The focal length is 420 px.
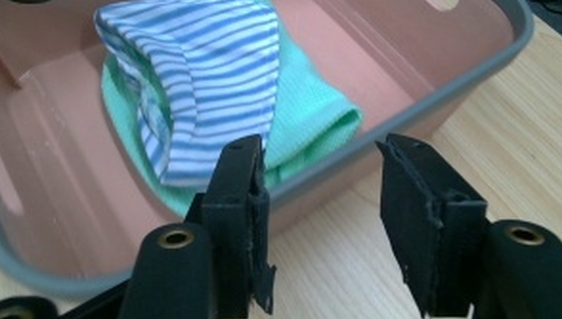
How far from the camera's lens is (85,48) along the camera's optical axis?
27.6 cm

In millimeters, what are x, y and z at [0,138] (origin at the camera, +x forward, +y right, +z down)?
(227, -152, -12)

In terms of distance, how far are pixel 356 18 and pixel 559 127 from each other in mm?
170

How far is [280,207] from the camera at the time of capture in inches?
6.11

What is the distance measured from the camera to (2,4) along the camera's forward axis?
0.224 meters

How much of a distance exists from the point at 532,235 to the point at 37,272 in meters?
0.130

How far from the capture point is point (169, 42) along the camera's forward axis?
24.9 cm

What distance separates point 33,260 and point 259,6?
0.618 feet

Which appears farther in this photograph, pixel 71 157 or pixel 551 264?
pixel 71 157

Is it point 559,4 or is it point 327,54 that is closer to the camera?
point 327,54

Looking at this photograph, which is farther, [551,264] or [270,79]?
[270,79]

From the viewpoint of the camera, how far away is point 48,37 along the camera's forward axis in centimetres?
25.7

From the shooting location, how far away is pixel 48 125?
0.247 meters

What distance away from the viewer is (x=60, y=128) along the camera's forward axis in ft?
0.809

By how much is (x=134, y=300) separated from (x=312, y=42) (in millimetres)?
273

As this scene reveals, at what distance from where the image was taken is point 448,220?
0.070 meters

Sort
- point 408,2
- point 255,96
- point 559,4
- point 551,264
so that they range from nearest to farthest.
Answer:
point 551,264 < point 255,96 < point 408,2 < point 559,4

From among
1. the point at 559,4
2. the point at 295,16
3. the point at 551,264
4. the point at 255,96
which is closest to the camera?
the point at 551,264

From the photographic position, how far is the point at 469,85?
19.0 cm

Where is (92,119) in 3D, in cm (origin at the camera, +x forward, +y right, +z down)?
(25.2, -11.4, -2.5)

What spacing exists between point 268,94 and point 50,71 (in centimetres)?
14.2

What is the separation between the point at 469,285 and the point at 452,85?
0.424 feet

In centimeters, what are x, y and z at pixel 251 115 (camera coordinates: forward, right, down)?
(23.8, -1.7, -2.5)
